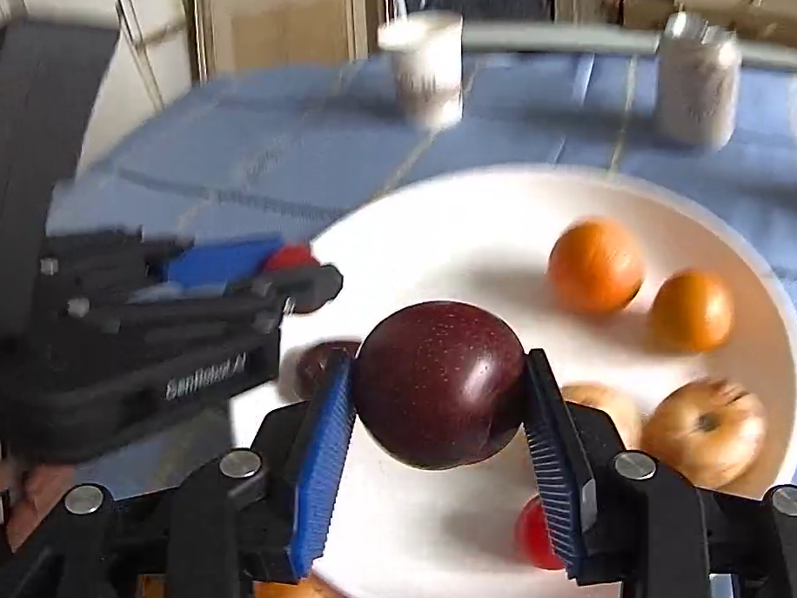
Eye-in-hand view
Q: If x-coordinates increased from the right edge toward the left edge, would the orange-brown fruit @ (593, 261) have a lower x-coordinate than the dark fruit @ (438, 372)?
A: yes
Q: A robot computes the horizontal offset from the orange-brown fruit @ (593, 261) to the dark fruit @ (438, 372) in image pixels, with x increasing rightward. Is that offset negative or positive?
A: negative
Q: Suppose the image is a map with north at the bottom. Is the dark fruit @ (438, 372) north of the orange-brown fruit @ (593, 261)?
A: yes
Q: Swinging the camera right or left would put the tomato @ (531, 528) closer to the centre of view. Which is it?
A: right
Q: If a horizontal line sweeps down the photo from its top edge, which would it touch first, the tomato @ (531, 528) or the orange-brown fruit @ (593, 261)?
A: the orange-brown fruit
